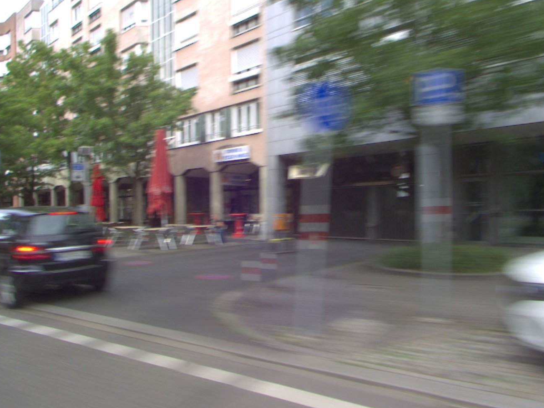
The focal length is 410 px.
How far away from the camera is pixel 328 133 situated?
4882 millimetres

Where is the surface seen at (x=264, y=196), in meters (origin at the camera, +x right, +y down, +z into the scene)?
(-0.36, -0.32, 19.12)

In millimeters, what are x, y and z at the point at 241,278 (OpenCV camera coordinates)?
(-701, 1607, 9138)

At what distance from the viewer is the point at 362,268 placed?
10.4 m

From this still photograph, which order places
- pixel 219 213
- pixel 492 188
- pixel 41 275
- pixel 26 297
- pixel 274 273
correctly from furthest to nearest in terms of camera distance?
pixel 219 213, pixel 492 188, pixel 274 273, pixel 26 297, pixel 41 275

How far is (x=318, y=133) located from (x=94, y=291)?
536cm

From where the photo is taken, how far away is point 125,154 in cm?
1758

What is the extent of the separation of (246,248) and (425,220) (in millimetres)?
6407

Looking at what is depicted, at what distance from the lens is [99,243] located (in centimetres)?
723

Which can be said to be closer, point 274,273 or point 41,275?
point 41,275

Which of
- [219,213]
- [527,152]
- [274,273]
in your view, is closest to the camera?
[274,273]

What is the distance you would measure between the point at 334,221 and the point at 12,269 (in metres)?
17.6

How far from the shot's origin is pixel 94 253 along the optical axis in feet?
23.2

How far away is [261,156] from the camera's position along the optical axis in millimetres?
19229

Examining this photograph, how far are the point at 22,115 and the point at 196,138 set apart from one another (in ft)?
32.0

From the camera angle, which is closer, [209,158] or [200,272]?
[200,272]

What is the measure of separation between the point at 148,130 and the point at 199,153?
4700 millimetres

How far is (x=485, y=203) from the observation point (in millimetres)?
18789

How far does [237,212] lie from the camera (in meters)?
24.6

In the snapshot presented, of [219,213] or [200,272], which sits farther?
[219,213]

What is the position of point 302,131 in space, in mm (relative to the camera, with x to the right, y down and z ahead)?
(1283, -2938, 17464)

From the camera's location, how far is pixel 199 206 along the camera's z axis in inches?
1027

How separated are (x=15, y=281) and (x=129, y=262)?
18.3 ft
